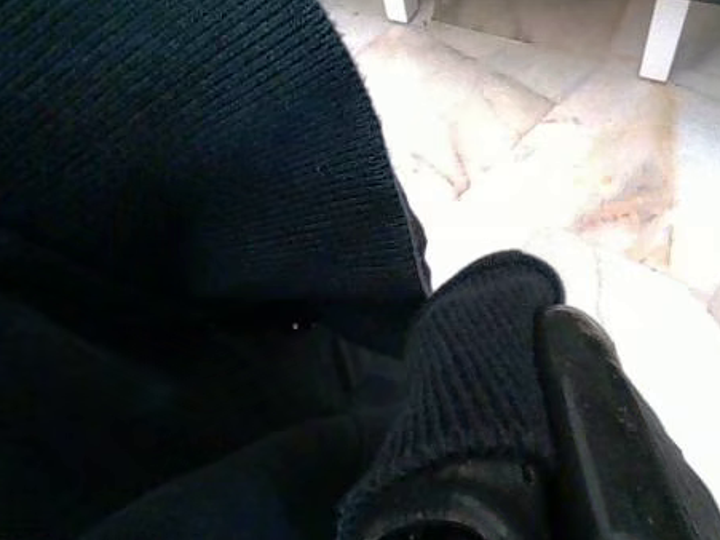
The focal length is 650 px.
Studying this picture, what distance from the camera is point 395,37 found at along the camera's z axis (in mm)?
1067

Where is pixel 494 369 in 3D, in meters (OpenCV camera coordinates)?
(0.014, 0.010, 0.065)

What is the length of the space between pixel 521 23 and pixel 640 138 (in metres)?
0.29

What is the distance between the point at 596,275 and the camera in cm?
77.5

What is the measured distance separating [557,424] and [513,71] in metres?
0.99

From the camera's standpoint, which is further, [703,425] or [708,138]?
[708,138]

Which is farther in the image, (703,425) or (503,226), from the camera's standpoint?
(503,226)

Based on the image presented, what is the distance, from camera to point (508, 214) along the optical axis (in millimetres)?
847

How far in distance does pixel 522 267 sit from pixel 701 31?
100.8 centimetres

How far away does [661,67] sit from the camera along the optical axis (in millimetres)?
870

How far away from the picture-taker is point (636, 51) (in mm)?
926

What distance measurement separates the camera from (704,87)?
2.853ft

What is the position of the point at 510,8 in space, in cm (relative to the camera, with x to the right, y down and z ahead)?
(24.1, -41.7, 103.4)

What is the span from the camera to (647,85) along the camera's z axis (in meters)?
0.89

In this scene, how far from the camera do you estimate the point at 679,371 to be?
69.8 centimetres

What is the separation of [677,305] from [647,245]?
0.288 ft

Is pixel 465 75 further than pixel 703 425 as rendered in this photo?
Yes

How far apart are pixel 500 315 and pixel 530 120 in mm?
899

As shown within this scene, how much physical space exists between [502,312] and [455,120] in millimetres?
912

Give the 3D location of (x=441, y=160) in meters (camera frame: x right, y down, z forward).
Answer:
(0.117, -0.154, 0.920)

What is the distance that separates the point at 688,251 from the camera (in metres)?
0.76
